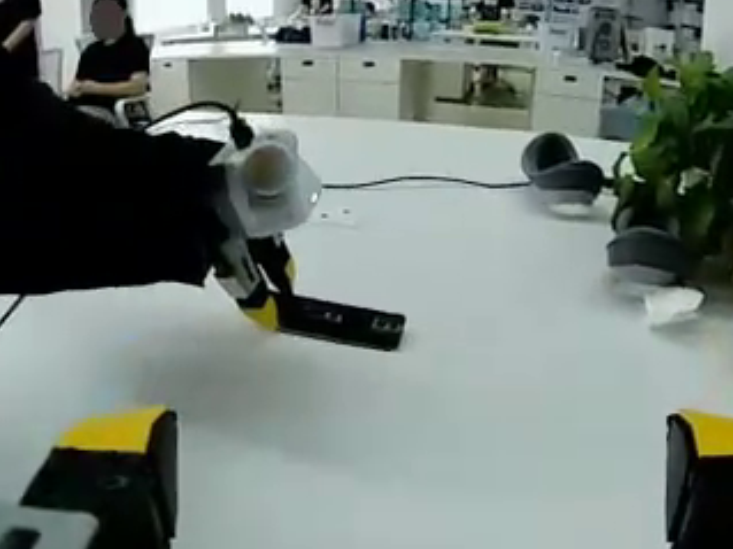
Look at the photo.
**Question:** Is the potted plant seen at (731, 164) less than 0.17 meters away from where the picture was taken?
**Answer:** Nope

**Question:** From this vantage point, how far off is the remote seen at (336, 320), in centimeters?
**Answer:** 46.4 centimeters

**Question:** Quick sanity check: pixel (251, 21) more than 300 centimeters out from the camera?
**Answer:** Yep

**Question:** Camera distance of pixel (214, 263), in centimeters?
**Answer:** 38.4 centimeters

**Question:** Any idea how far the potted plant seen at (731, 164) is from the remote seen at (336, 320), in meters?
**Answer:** 0.471 meters

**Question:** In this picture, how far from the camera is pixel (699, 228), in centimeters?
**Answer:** 45.1 centimeters

